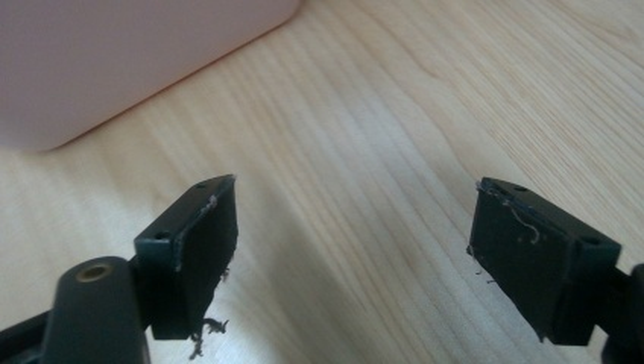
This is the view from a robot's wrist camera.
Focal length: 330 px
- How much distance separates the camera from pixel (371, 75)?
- approximately 14.7 centimeters
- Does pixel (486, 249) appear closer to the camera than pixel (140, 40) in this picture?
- yes
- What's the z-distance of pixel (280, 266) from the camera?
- approximately 12.1 centimeters
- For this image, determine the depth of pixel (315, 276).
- approximately 12.0 centimeters
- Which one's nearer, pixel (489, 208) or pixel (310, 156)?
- pixel (489, 208)
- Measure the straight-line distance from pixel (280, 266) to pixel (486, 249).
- approximately 6.9 centimeters
